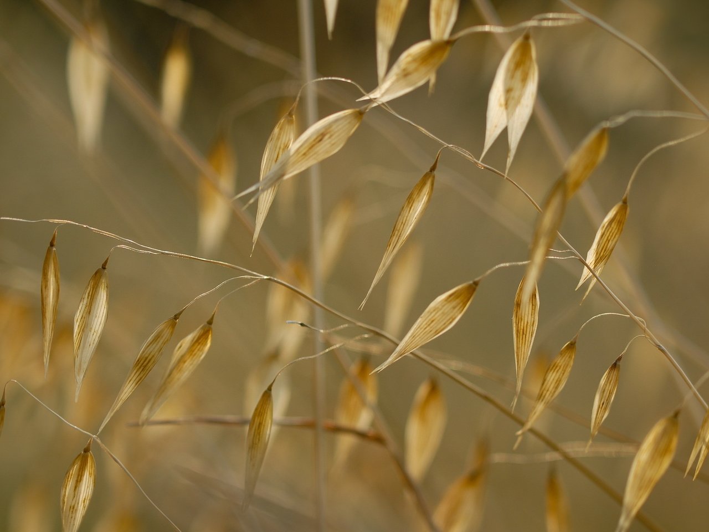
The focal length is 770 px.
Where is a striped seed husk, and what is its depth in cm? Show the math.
Pixel: (406, 222)
Edge pixels: (359, 308), (437, 158)
Size in pixels = √((437 - 359)² + (308 - 158)²) = 169 px
Actual size ≈ 2.3 cm
Depth = focal length · actual size / size in pixels = 770 · 2.3 / 169 = 10.5 cm
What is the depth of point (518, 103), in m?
0.103
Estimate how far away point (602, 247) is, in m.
0.105
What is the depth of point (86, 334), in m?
0.110
